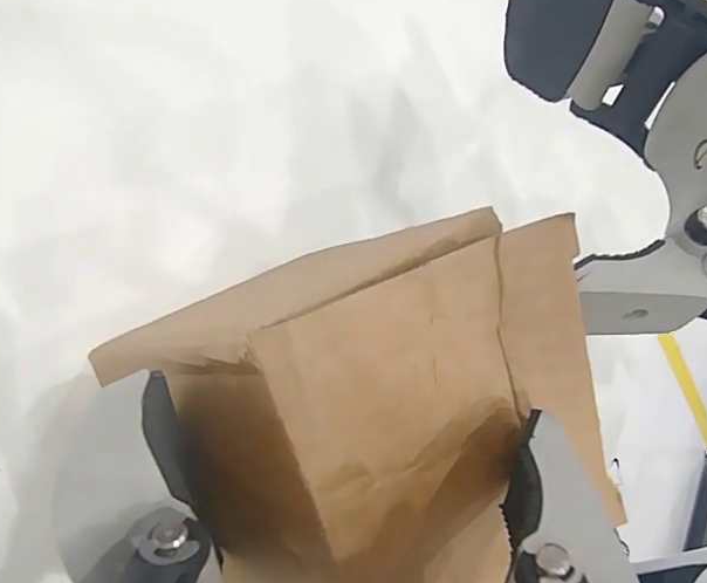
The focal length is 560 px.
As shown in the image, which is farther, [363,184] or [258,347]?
[363,184]

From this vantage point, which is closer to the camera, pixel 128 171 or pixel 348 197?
pixel 128 171

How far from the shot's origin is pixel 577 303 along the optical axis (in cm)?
13.4

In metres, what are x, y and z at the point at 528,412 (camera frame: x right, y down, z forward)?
(0.040, 0.027, 0.124)

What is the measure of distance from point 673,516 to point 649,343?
25.96 inches

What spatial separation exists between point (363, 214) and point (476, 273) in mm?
111

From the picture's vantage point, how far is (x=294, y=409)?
0.093 metres

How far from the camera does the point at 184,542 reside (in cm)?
7.9

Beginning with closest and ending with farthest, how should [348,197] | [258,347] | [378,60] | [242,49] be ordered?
[258,347], [242,49], [348,197], [378,60]

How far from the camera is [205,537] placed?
0.266ft

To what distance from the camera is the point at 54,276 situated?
0.478ft

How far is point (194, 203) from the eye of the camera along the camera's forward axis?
0.176m

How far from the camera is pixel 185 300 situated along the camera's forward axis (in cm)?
16.9

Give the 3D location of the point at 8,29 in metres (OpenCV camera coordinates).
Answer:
(-0.083, -0.063, 0.149)

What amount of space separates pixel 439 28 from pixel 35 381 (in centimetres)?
22.3

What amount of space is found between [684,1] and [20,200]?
0.194 m

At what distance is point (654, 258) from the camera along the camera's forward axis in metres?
0.140
